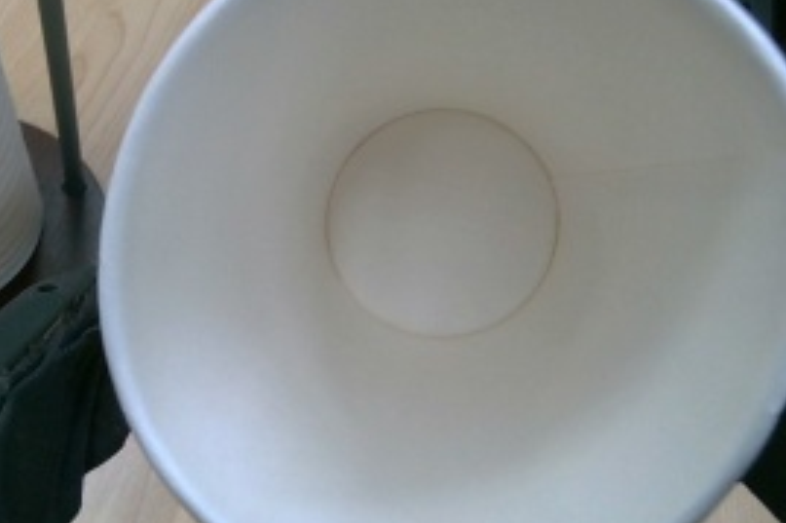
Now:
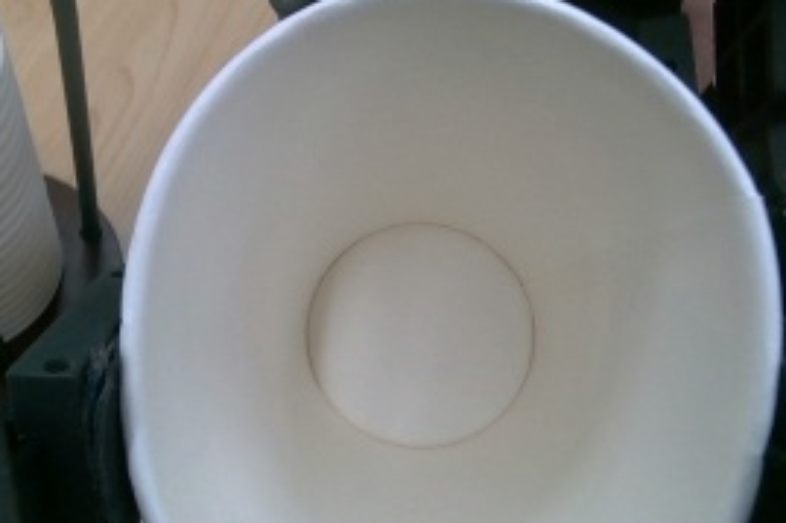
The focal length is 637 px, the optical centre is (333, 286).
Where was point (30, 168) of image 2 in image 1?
[2, 104]
